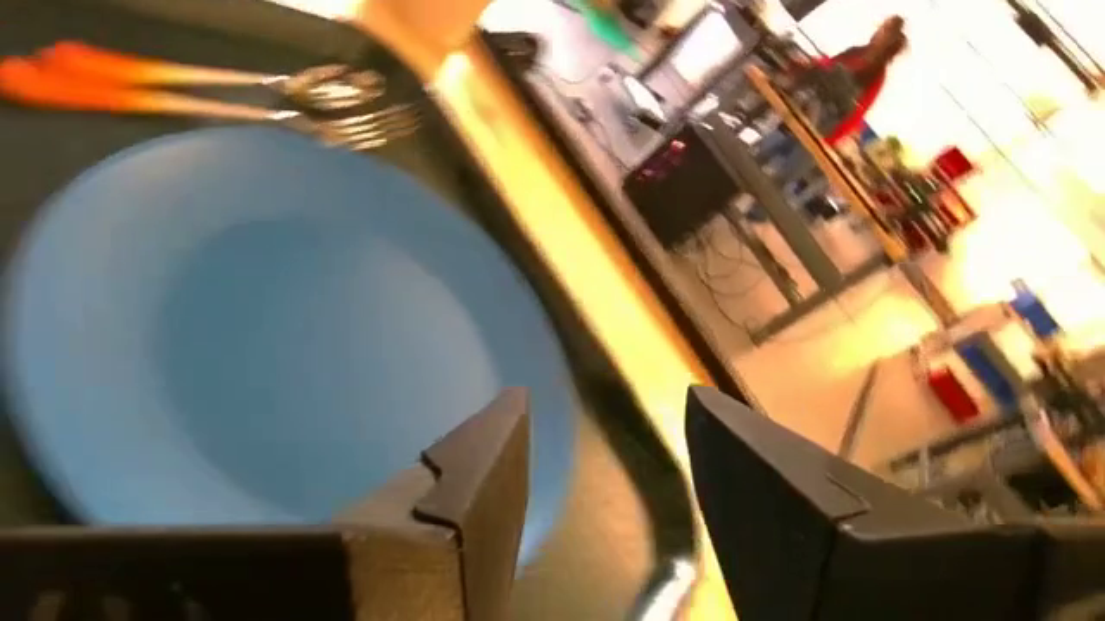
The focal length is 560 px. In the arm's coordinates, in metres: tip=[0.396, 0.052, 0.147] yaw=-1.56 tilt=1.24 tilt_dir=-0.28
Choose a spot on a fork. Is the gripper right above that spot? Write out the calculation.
Fork: at (40, 87)
Spot straight below the gripper: (316, 601)
Offset right in the image ≈ -0.168 m
Offset up in the image ≈ 0.161 m
Image right, in the arm's axes = (cos(yaw), sin(yaw)) = (cos(-1.56), sin(-1.56)) = (0.011, -1.000)
Image up, in the arm's axes = (-sin(yaw), cos(yaw)) = (1.000, 0.011)
Move = offset right × image right + offset up × image up = -0.168 × (0.011, -1.000) + 0.161 × (1.000, 0.011) = (0.159, 0.170) m
New position = tip + move = (0.396, 0.052) + (0.159, 0.170) = (0.555, 0.222) m
Length of the move = √(0.159² + 0.170²) = 0.233 m
Lined up (within 0.02 m)? 0.233 ≥ 0.02, so no
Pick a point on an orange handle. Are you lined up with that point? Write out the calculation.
Orange handle: at (71, 57)
Spot straight below the gripper: (316, 601)
Offset right in the image ≈ -0.171 m
Offset up in the image ≈ 0.186 m
Image right, in the arm's axes = (cos(yaw), sin(yaw)) = (cos(-1.56), sin(-1.56)) = (0.011, -1.000)
Image up, in the arm's axes = (-sin(yaw), cos(yaw)) = (1.000, 0.011)
Move = offset right × image right + offset up × image up = -0.171 × (0.011, -1.000) + 0.186 × (1.000, 0.011) = (0.184, 0.173) m
New position = tip + move = (0.396, 0.052) + (0.184, 0.173) = (0.580, 0.225) m
Length of the move = √(0.184² + 0.173²) = 0.253 m
Lined up (within 0.02 m)? 0.253 ≥ 0.02, so no
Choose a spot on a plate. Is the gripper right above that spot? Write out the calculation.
Plate: at (273, 316)
Spot straight below the gripper: (316, 601)
Offset right in the image ≈ -0.052 m
Offset up in the image ≈ 0.105 m
Image right, in the arm's axes = (cos(yaw), sin(yaw)) = (cos(-1.56), sin(-1.56)) = (0.011, -1.000)
Image up, in the arm's axes = (-sin(yaw), cos(yaw)) = (1.000, 0.011)
Move = offset right × image right + offset up × image up = -0.052 × (0.011, -1.000) + 0.105 × (1.000, 0.011) = (0.104, 0.053) m
New position = tip + move = (0.396, 0.052) + (0.104, 0.053) = (0.500, 0.105) m
Length of the move = √(0.104² + 0.053²) = 0.117 m
Lined up (within 0.02 m)? 0.117 ≥ 0.02, so no
